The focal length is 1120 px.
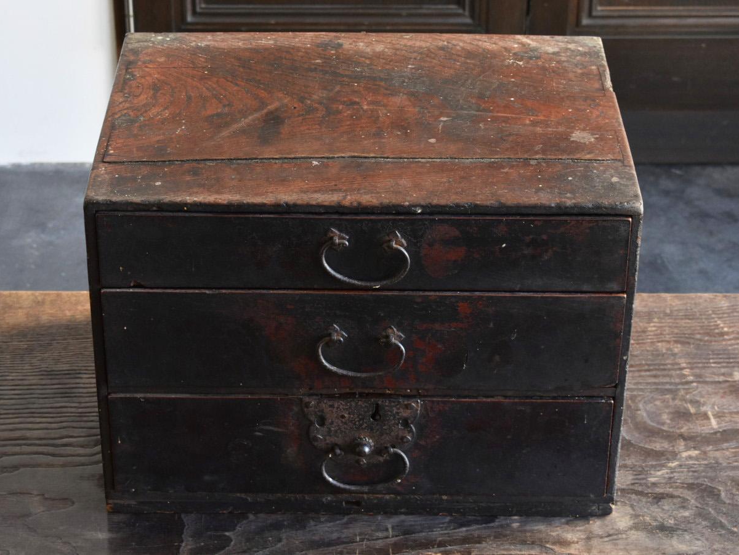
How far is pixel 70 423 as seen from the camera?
1359 mm

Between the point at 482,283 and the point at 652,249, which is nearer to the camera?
the point at 482,283

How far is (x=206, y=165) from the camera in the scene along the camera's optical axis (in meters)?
1.13

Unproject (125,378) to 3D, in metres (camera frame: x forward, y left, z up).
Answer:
(1.16, 0.25, -0.10)

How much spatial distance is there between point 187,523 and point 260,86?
50cm

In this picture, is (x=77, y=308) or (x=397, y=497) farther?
(x=77, y=308)

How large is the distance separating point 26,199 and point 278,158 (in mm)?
1915

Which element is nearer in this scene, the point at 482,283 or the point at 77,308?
the point at 482,283

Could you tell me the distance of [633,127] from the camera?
3012mm

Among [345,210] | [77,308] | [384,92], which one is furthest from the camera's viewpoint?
[77,308]

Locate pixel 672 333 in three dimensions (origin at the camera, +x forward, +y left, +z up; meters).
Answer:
(1.52, -0.41, -0.08)

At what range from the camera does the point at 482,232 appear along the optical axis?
108cm

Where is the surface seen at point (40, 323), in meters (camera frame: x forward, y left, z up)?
(1.53, 0.45, -0.06)

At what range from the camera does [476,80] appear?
4.33 feet

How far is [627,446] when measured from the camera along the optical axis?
134cm

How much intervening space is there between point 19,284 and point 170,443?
1524 mm

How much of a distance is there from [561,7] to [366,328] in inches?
72.8

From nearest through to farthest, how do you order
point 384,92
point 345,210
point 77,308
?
1. point 345,210
2. point 384,92
3. point 77,308

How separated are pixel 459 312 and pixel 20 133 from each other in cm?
216

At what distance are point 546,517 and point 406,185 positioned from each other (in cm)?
42

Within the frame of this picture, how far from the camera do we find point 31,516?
1219 millimetres

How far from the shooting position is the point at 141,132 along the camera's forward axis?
119 centimetres

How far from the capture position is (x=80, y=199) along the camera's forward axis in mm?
2867
